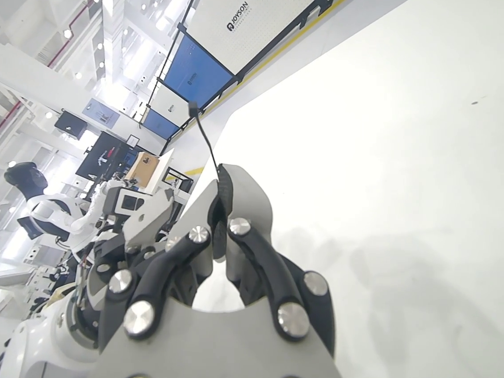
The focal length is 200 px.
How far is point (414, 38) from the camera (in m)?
0.243
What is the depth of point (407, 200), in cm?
17.7
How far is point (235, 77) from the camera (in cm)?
290.3
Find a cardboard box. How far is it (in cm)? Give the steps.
Location: (143, 167)
Endpoints: (136, 180), (149, 154)
Apparent span = sqrt((149 - 136)**2 + (180 - 154)**2) = 29 px
Real span ~ 28.0 cm
Distance = focal length * real span / apparent span = 200 * 28.0 / 29 = 193.1 cm
